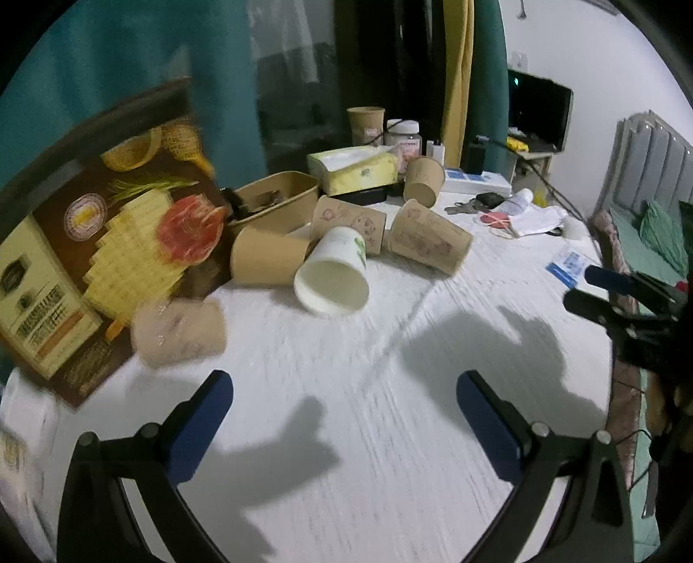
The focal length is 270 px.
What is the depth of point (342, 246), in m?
0.255
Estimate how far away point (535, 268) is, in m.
0.304
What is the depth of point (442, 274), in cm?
30.7
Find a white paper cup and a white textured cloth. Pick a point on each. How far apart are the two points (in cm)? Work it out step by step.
White paper cup: pixel (330, 284), depth ~ 25.5 cm
White textured cloth: pixel (345, 450), depth ~ 18.2 cm
Offset in the image plane ~ 13.2 cm
Depth offset = 25.5 - 18.2 = 7.3 cm
Distance = sqrt(offset in the image plane**2 + depth offset**2) = sqrt(13.2**2 + 7.3**2) = 15.1 cm
